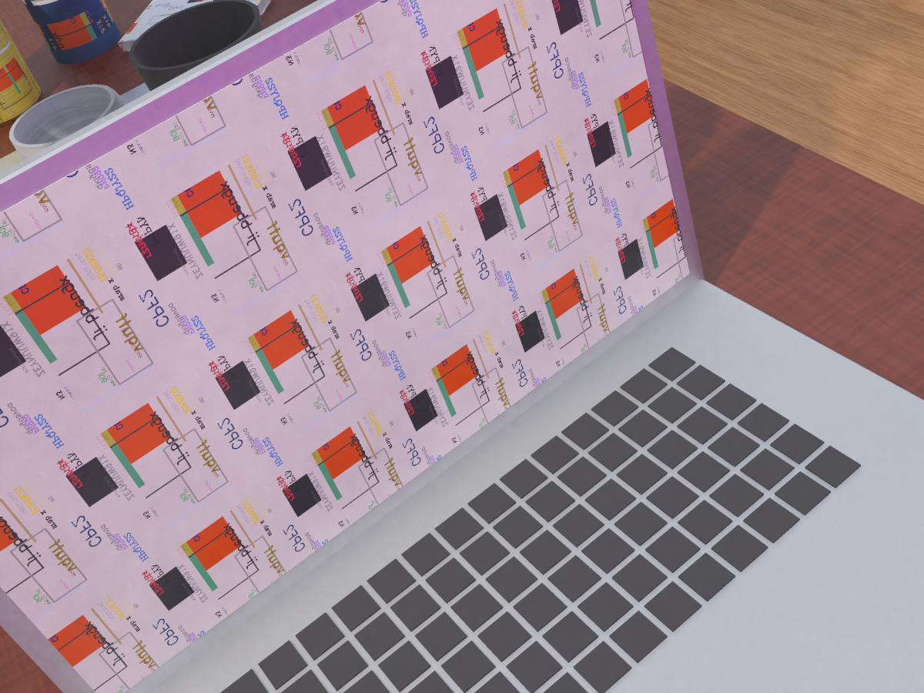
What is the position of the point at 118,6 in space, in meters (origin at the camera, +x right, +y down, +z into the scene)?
(-0.347, -0.343, 1.056)

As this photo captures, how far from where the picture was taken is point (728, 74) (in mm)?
1891

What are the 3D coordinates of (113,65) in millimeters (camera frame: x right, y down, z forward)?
(-318, -257, 955)

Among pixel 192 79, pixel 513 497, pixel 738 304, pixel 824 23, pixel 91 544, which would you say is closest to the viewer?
pixel 192 79

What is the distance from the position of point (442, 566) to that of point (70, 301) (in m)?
0.192

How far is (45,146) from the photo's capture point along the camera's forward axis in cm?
66.0

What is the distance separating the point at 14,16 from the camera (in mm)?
1107

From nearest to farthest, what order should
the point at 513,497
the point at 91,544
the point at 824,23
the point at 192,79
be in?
the point at 192,79
the point at 91,544
the point at 513,497
the point at 824,23

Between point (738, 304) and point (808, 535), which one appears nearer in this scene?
point (808, 535)

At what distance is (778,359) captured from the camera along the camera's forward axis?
0.496 meters

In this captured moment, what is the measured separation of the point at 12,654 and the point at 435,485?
0.705 ft

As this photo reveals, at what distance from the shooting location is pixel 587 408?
0.503 meters

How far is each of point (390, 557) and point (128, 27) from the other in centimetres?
73.5

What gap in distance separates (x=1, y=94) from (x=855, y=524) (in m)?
0.782

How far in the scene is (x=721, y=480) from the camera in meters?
0.454

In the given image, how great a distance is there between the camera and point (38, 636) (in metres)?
0.407

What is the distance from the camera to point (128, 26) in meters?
1.012

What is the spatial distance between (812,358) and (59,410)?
330mm

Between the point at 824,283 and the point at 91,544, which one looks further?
the point at 824,283

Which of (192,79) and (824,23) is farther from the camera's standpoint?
(824,23)

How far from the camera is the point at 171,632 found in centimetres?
44.1

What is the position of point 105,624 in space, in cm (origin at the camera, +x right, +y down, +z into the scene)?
(-14.3, 11.2, 42.1)

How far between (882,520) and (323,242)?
250 millimetres
